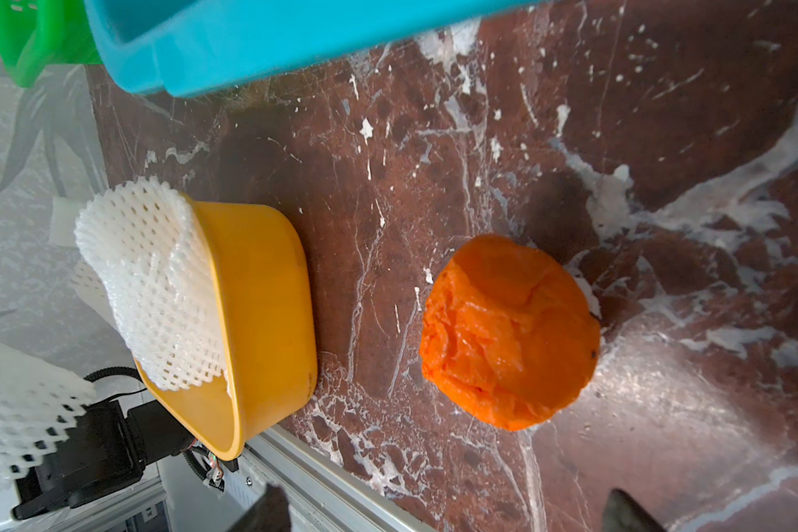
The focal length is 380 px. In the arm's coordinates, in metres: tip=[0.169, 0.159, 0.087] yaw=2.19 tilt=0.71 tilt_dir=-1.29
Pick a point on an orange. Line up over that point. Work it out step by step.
Orange: pixel (511, 326)
Where the gripper would land: (512, 437)
Offset right in the image ≈ 0.000 m
Offset up in the image ≈ 0.036 m
Image right, in the arm's axes = (cos(yaw), sin(yaw)) = (cos(2.19), sin(2.19)) = (-0.580, 0.814)
Image up, in the arm's axes = (-sin(yaw), cos(yaw)) = (-0.814, -0.580)
Move = offset right * image right + offset up * image up = 0.000 * (-0.580, 0.814) + 0.036 * (-0.814, -0.580) = (-0.029, -0.021) m
New position = tip + move = (0.169, 0.159) + (-0.029, -0.021) = (0.140, 0.138) m
Distance to move = sqrt((-0.029)^2 + (-0.021)^2) = 0.036 m
Already lined up (within 0.02 m)? 0.036 >= 0.02, so no
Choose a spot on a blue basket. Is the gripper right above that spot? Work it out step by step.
Blue basket: pixel (202, 22)
Where the gripper would land: (512, 437)
Offset right in the image ≈ -0.048 m
Offset up in the image ≈ 0.104 m
Image right, in the arm's axes = (cos(yaw), sin(yaw)) = (cos(2.19), sin(2.19)) = (-0.580, 0.814)
Image up, in the arm's axes = (-sin(yaw), cos(yaw)) = (-0.814, -0.580)
Move = offset right * image right + offset up * image up = -0.048 * (-0.580, 0.814) + 0.104 * (-0.814, -0.580) = (-0.057, -0.099) m
New position = tip + move = (0.169, 0.159) + (-0.057, -0.099) = (0.112, 0.060) m
Distance to move = sqrt((-0.057)^2 + (-0.099)^2) = 0.114 m
Lined up (within 0.02 m)? 0.114 >= 0.02, so no
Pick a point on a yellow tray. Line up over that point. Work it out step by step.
Yellow tray: pixel (254, 243)
Where the gripper would land: (512, 437)
Offset right in the image ≈ -0.180 m
Offset up in the image ≈ 0.041 m
Image right, in the arm's axes = (cos(yaw), sin(yaw)) = (cos(2.19), sin(2.19)) = (-0.580, 0.814)
Image up, in the arm's axes = (-sin(yaw), cos(yaw)) = (-0.814, -0.580)
Move = offset right * image right + offset up * image up = -0.180 * (-0.580, 0.814) + 0.041 * (-0.814, -0.580) = (0.071, -0.170) m
New position = tip + move = (0.169, 0.159) + (0.071, -0.170) = (0.240, -0.011) m
Distance to move = sqrt(0.071^2 + (-0.170)^2) = 0.184 m
Already lined up (within 0.02 m)? 0.184 >= 0.02, so no
